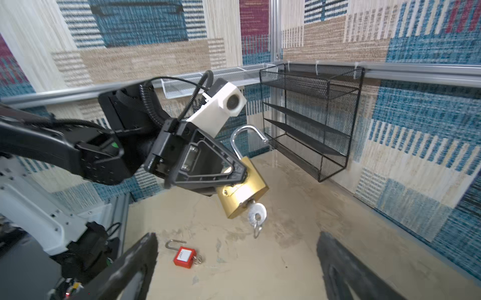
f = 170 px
Input: Distance of the silver key from the gripper fingertips, in cm? Number only.
Output: 6.5
Input: Sideways, where's the brass padlock compared to the fingertips, in cm?
Output: 0.2 to the right
Input: What depth would a depth sensor at the camera report for the brass padlock, in cm? Number only.
Output: 16.0
